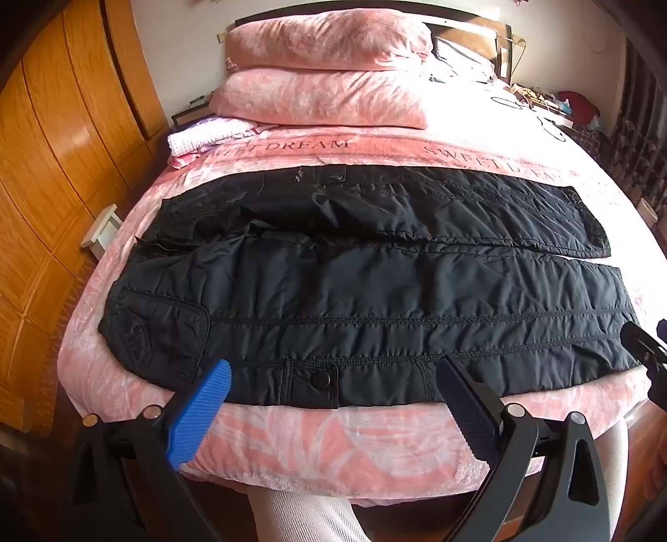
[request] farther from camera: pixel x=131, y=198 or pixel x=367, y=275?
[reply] pixel x=131, y=198
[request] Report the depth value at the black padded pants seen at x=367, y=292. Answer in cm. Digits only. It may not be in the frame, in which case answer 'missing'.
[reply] 29.1
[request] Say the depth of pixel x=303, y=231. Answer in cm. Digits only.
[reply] 34.8
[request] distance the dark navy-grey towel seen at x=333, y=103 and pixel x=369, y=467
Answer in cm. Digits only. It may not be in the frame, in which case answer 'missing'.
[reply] missing
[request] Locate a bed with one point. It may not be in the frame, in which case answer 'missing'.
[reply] x=316, y=450
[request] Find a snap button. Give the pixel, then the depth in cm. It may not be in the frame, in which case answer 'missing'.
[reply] x=324, y=380, 23.8 centimeters
